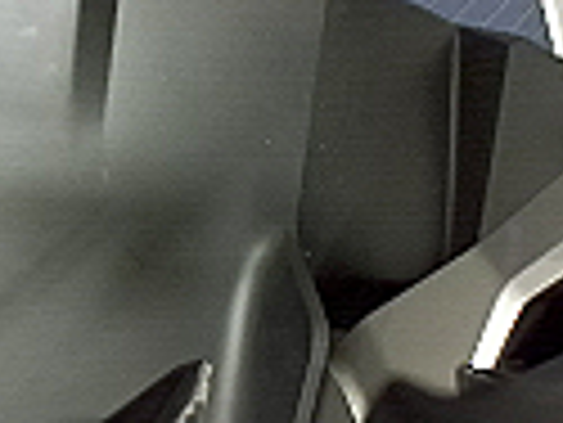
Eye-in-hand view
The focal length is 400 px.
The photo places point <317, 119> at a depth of 11.5 inches.
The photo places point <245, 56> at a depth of 8.9 inches.
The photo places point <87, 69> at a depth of 7.3 inches.
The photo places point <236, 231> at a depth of 9.2 inches.
